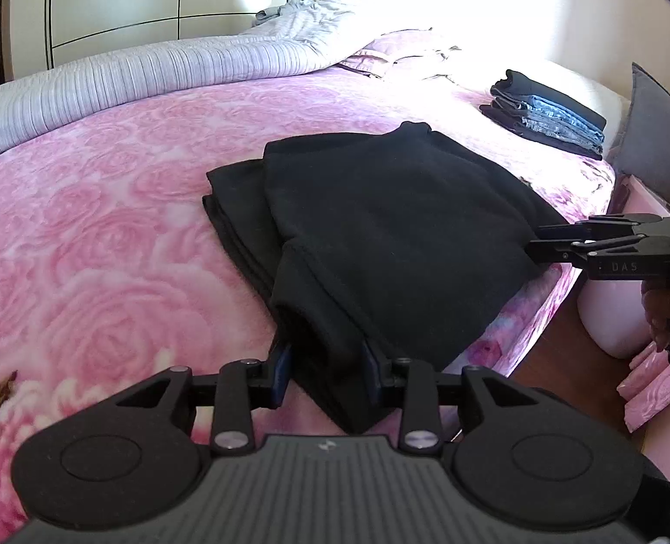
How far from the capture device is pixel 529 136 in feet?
2.192

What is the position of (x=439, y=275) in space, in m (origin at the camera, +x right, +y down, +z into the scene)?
(0.064, 0.002, 0.192)

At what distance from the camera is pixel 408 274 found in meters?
0.190

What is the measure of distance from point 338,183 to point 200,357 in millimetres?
175

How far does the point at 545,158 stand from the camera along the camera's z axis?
0.577 metres

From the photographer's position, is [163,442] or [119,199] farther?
[119,199]

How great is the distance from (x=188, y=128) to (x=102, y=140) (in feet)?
0.552

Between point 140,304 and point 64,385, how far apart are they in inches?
3.14

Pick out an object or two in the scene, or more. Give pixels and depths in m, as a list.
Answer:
- pink rose-patterned bed cover (117, 235): 0.239 m
- black garment (390, 235): 0.217 m

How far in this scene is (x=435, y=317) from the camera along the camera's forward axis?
174 millimetres

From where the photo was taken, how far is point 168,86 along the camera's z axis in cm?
61.4

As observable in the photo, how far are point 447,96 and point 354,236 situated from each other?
3.068 ft

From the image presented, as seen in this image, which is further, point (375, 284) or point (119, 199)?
point (119, 199)

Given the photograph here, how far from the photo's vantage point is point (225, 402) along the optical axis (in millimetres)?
75

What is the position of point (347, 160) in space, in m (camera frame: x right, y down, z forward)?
(0.012, -0.105, 0.292)

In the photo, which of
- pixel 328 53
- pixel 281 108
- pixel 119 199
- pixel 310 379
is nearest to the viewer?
pixel 310 379

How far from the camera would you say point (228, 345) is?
17.9cm

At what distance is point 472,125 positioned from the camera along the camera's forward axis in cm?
65.3
